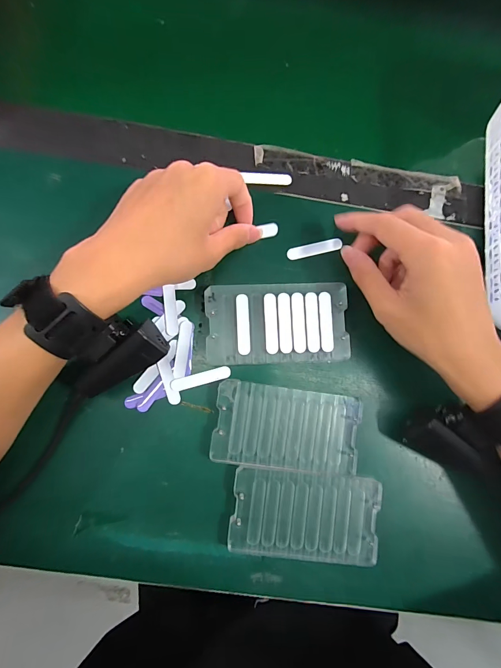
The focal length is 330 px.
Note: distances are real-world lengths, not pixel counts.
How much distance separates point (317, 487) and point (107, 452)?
0.583 ft

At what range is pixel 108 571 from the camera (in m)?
0.259

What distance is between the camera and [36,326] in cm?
19.2

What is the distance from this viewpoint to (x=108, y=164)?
30.1 cm

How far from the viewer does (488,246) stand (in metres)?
0.305

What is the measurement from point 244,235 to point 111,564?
0.296 meters

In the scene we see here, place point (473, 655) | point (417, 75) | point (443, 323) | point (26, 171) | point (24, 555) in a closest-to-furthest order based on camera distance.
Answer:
point (443, 323), point (24, 555), point (26, 171), point (417, 75), point (473, 655)

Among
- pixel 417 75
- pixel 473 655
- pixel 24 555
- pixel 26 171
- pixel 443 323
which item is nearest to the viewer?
pixel 443 323

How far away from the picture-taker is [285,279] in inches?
11.76

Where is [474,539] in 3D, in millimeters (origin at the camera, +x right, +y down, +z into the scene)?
(197, 181, 280)

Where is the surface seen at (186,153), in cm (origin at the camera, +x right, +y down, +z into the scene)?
(-5.9, -16.2, 30.8)

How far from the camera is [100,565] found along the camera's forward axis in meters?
0.258

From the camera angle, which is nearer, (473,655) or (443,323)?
(443,323)

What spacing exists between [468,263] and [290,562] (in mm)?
269

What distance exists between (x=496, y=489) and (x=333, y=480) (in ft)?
0.450

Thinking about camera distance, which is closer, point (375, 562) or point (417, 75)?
point (375, 562)

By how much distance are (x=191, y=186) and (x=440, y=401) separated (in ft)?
0.855

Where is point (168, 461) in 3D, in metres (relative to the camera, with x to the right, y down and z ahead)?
(-0.069, 0.109, 0.270)

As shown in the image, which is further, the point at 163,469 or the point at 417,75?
the point at 417,75

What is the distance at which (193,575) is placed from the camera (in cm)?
26.2

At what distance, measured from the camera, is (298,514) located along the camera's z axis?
261mm

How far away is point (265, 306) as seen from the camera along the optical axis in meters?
0.282
